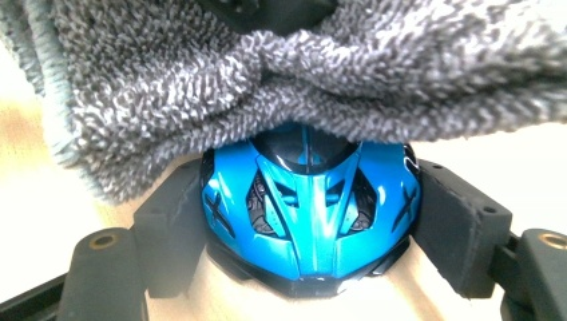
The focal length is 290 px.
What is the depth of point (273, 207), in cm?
7.5
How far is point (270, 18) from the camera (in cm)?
7.2
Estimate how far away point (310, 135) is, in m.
0.079
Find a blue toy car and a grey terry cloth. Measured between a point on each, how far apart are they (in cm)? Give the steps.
Blue toy car: at (312, 195), depth ≈ 7.5 cm
Grey terry cloth: at (162, 87), depth ≈ 7.3 cm
Difference in the image plane ≈ 4.7 cm
Depth difference = 7.5 − 7.3 = 0.2 cm
Distance = √(difference in the image plane² + depth difference²) = √(4.7² + 0.2²) = 4.7 cm
